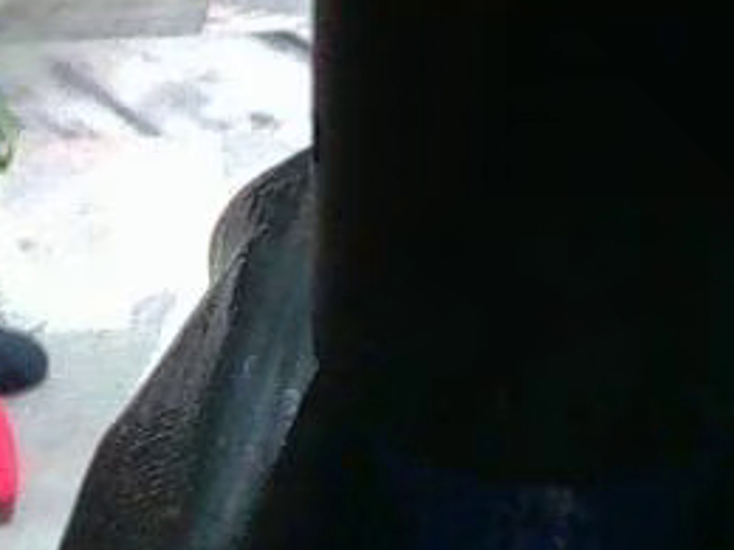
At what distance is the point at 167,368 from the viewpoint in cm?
6.9

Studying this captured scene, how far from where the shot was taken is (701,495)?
0.06 m

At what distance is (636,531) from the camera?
6.3 centimetres

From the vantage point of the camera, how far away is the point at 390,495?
0.06 metres

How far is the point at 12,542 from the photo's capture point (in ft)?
3.63

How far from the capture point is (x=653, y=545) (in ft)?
0.21

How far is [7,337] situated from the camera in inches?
49.47

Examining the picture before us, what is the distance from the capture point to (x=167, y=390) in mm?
67

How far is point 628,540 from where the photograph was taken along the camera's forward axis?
0.06 meters
